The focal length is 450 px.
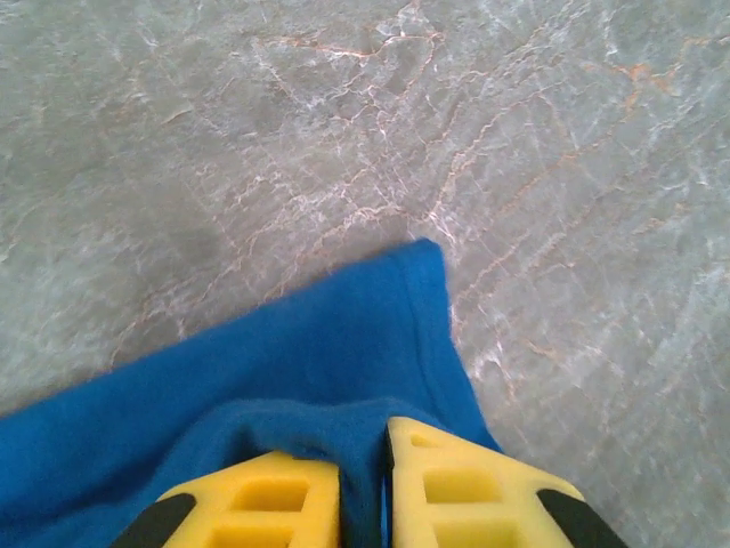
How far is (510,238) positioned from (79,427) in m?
0.191

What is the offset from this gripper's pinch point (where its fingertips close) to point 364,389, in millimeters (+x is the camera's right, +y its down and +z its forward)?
(1, 12, 89)

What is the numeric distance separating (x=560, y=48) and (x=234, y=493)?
0.247 meters

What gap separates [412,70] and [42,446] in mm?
195

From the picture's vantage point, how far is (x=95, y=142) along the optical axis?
0.491ft

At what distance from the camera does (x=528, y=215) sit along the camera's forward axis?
220 mm

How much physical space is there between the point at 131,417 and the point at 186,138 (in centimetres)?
9.8

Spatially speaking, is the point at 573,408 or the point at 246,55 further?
the point at 573,408

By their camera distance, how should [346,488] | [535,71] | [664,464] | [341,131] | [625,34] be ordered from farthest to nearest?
[664,464], [625,34], [535,71], [341,131], [346,488]

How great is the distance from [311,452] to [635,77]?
0.272 metres

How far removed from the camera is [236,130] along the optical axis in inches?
6.56

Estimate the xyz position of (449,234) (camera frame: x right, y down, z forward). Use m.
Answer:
(0.041, -0.018, 0.203)

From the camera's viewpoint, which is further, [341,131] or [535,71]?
[535,71]

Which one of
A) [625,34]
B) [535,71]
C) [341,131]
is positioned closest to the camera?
[341,131]

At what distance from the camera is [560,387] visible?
231mm

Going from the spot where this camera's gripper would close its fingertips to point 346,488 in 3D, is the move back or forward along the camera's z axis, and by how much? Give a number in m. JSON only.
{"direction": "back", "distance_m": 0.021}

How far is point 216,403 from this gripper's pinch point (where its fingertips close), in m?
0.085

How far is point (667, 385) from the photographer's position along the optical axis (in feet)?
0.865

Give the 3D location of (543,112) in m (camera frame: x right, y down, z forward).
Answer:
(0.091, -0.081, 0.221)

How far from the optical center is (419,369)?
193mm

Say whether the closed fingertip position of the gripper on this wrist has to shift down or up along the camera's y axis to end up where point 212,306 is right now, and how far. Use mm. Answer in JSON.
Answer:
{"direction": "up", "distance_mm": 23}

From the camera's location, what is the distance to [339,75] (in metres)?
0.181

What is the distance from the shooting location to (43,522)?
0.463ft

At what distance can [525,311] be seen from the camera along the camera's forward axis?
0.725ft

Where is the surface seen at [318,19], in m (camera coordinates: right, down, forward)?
(-0.016, -0.101, 0.177)

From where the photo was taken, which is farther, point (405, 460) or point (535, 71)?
point (535, 71)

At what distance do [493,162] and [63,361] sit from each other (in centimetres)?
19.2
